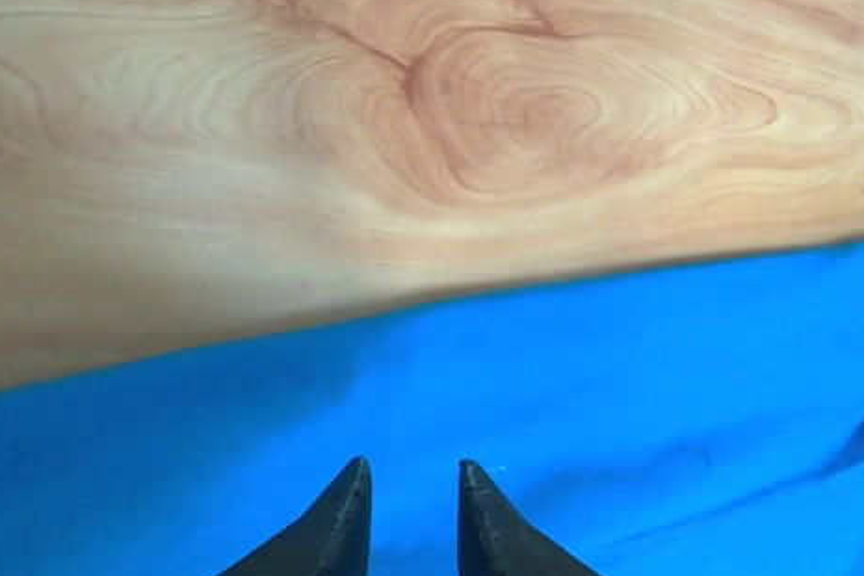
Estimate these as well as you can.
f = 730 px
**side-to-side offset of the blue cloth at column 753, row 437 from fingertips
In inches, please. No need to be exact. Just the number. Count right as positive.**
+6

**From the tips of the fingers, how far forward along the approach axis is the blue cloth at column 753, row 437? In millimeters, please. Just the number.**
99

